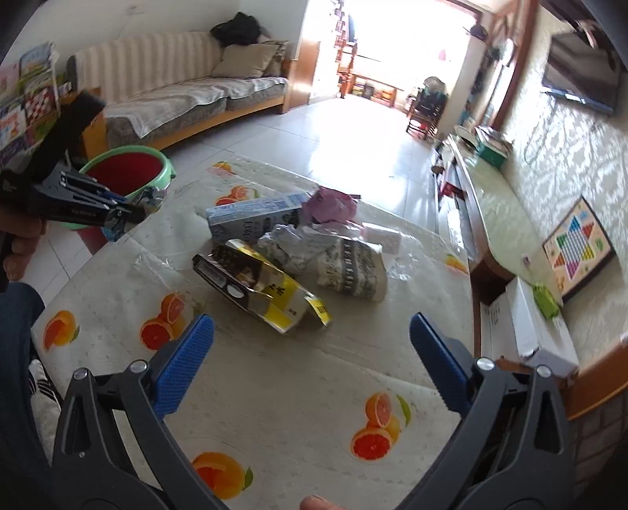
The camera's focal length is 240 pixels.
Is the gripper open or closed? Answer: The gripper at the bottom of the photo is open, with its two blue-padded jaws spread wide apart.
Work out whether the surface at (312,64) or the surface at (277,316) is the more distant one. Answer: The surface at (312,64)
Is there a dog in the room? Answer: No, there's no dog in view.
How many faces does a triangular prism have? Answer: A triangular prism has five faces: two triangles and three four-sided faces.
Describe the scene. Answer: A pile of empty boxes and crumpled packaging sits on a table covered with a fruit-patterned cloth, with an open gripper in front of it. Behind it is a tiled living room with a striped sofa on the left and a long cabinet along the right wall. Bright light comes in from the far end of the room.
